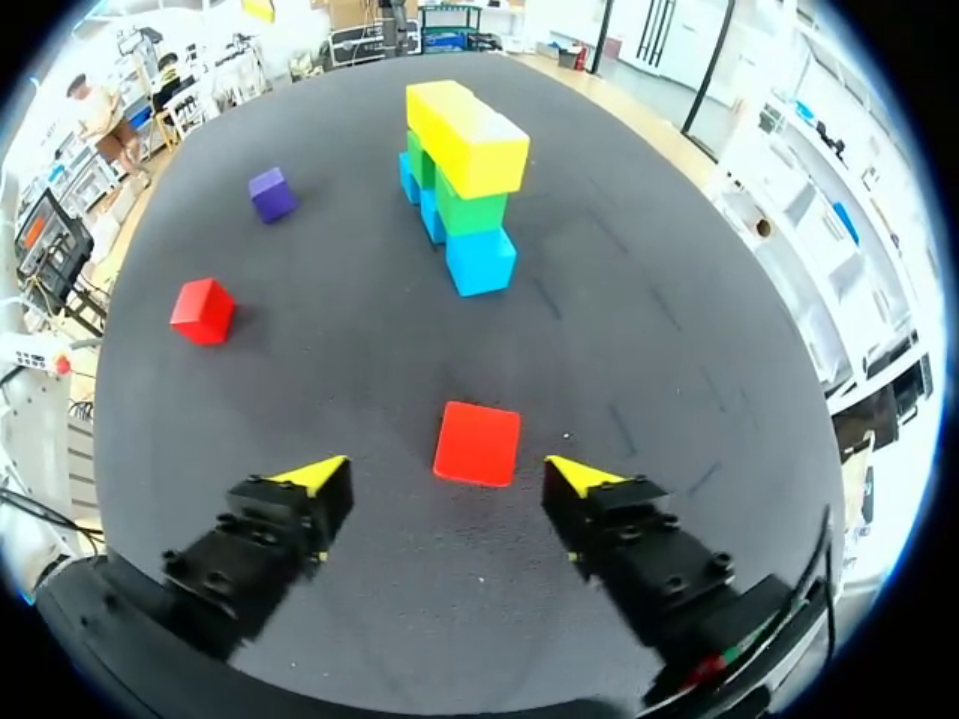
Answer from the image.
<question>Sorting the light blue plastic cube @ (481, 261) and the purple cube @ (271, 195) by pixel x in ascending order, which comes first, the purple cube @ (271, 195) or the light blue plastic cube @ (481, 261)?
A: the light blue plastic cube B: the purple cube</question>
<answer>B</answer>
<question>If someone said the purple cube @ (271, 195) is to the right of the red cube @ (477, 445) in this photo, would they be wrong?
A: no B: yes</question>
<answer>B</answer>
